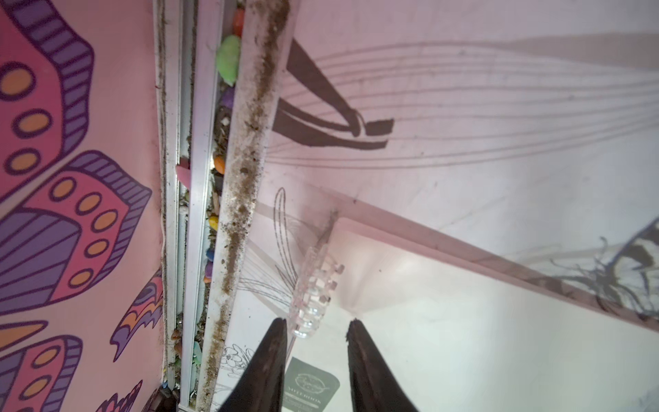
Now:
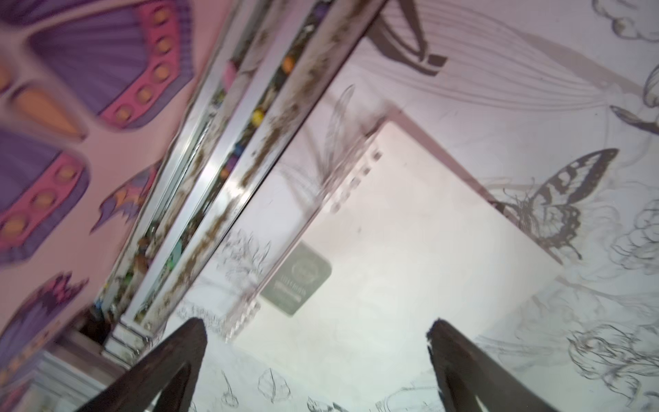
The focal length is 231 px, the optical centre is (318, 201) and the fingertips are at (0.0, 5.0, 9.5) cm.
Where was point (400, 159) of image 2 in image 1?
[370, 266]
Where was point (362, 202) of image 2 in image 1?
[342, 317]
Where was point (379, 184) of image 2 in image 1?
[355, 296]
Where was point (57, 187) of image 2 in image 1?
[44, 372]
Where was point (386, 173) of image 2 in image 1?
[359, 283]
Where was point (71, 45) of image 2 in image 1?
out of view
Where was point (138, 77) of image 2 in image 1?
[75, 245]
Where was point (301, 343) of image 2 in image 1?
out of view
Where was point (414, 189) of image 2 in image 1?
[405, 292]
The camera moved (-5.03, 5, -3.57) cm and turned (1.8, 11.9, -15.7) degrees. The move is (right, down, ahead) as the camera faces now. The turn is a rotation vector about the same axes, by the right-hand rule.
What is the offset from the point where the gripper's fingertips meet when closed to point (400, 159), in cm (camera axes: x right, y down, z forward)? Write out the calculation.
In image 1: (370, 266)
Lens distortion: small
Corrected for the turn = (370, 266) rotated by (-1.8, -11.9, 15.7) degrees = (302, 278)
Shift in y = 278 - 159 = 119 px
Pixels from centre = 278 - 201 = 77 px
Depth = (focal length · move down - pixels from centre · move ahead) / shift = (231 · 5 - 77 · (-3.57)) / 119 = (1155 - (-274.89)) / 119 = 1429.89 / 119 = 12.0 cm
Right of the camera = (x - centre x) · depth / focal length = (400 - 318) · 12.0 / 231 = 4.3 cm
Down from the camera = (y - centre y) · depth / focal length = (159 - 201) · 12.0 / 231 = -2.2 cm
From the fingertips = (right, down, depth) - fingertips = (4.3, -2.2, 12.0) - (0.0, 5.0, 9.5) = (4.3, -7.2, 2.5) cm
Between the fingers? no
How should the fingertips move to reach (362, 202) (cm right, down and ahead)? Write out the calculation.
In image 1: (342, 317)
Lens distortion: small
Corrected for the turn = (342, 317) rotated by (-1.8, -11.9, 15.7) degrees = (260, 324)
Shift in y = 324 - 202 = 122 px
Pixels from centre = 324 - 201 = 123 px
Depth = (focal length · move down - pixels from centre · move ahead) / shift = (231 · 5 - 123 · (-3.57)) / 122 = (1155 - (-439.11)) / 122 = 1594.11 / 122 = 13.1 cm
Right of the camera = (x - centre x) · depth / focal length = (362 - 318) · 13.1 / 231 = 2.5 cm
Down from the camera = (y - centre y) · depth / focal length = (202 - 201) · 13.1 / 231 = 0.1 cm
From the fingertips = (right, down, depth) - fingertips = (2.5, 0.1, 13.1) - (0.0, 5.0, 9.5) = (2.5, -4.9, 3.6) cm
Between the fingers? no
